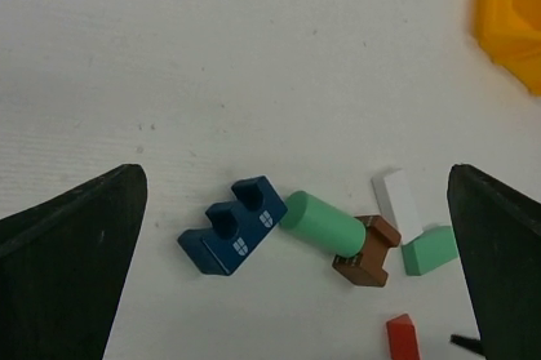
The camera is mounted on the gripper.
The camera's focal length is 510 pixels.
Query: Without touching the camera, which way should the brown block at <364, 270> be moved sideways so that it's centred horizontally in the frame?
Result: Left.
Query: Pretend the robot grabs the blue block at <217, 248> and brings it to the green cylinder. Does the gripper carry it left or right in the frame?
Result: Right.
Query: Relative to the blue block at <217, 248>, which way is the white block at <393, 190> in the photo: right or left?
Result: Right.
Query: Which way does the white block at <393, 190> have to go in the picture to reach the blue block at <217, 248>? Up or down?
Result: Down.
Query: If the white block at <393, 190> were pushed to the blue block at <217, 248>, would it move closer to the viewer or farther from the viewer?
Result: Closer.
Query: If someone slid the white block at <393, 190> over to the brown block at <364, 270>, would it travel up or down in the frame?
Result: Down.
